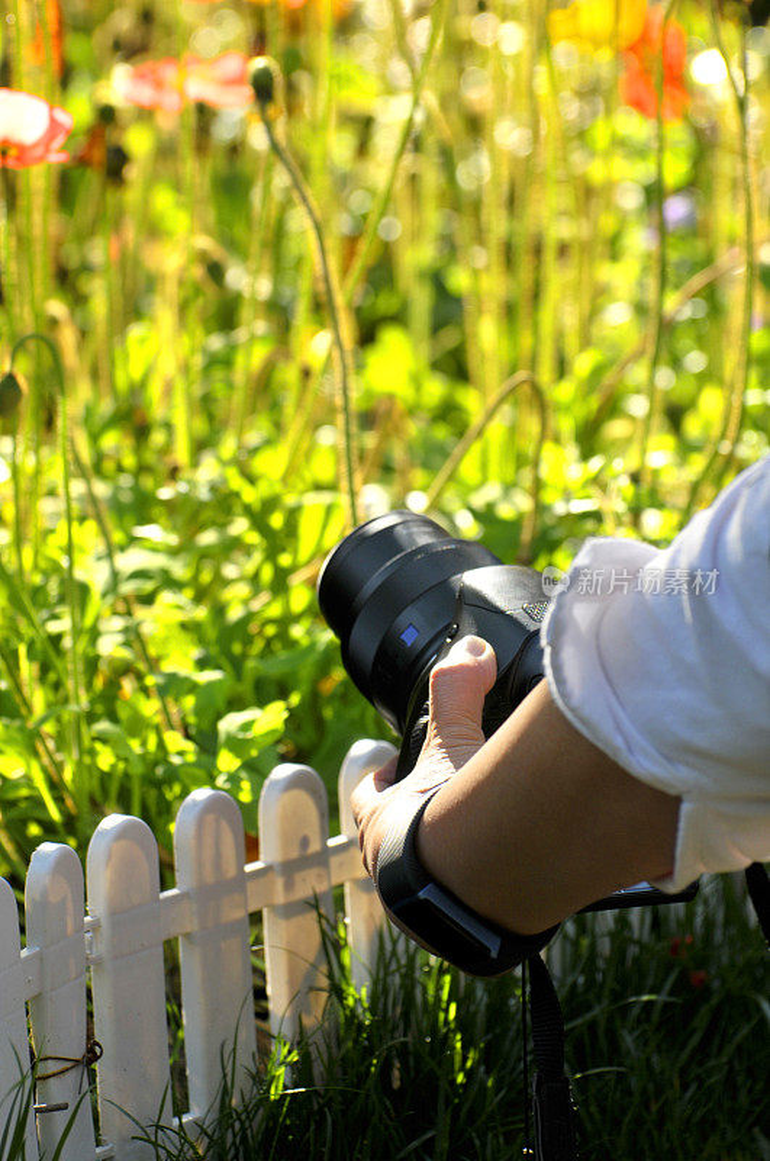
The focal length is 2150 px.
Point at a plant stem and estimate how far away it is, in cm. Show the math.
Pixel: (71, 576)
Endpoints: (45, 337), (84, 820)
Apparent span = √((84 − 45)² + (820 − 337)²) = 485 px
Real span ≈ 23.6 cm
Distance from the camera = focal length × real span ÷ apparent span = 2150 × 23.6 ÷ 485 = 104.6 cm
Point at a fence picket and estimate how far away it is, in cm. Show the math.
Pixel: (215, 946)
Endpoints: (206, 1112), (209, 790)
Apparent span = √((209 − 206)² + (1112 − 790)²) = 322 px
Real span ≈ 14.1 cm
Distance from the camera = focal length × real span ÷ apparent span = 2150 × 14.1 ÷ 322 = 94.1 cm
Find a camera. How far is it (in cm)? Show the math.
Pixel: (422, 621)
Endpoints: (353, 531), (666, 900)
Apparent span = √((666 − 353)² + (900 − 531)²) = 484 px
Real span ≈ 19.1 cm
Distance from the camera = focal length × real span ÷ apparent span = 2150 × 19.1 ÷ 484 = 84.8 cm
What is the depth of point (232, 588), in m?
1.254
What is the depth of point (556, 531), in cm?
128.9
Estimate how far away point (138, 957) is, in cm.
90.8
